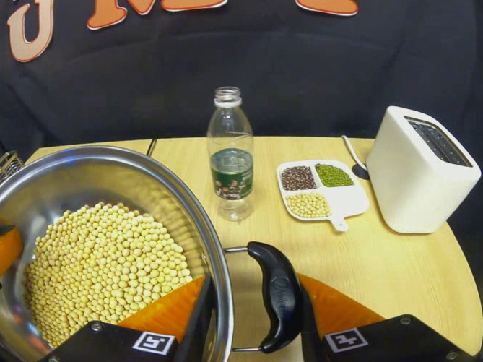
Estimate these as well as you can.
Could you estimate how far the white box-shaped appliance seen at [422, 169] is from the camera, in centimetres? approximately 25.4cm
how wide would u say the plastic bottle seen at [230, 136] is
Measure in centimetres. approximately 5.6cm
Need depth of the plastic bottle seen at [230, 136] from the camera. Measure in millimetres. approximately 269mm
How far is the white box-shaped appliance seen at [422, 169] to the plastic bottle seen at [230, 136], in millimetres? approximately 268mm
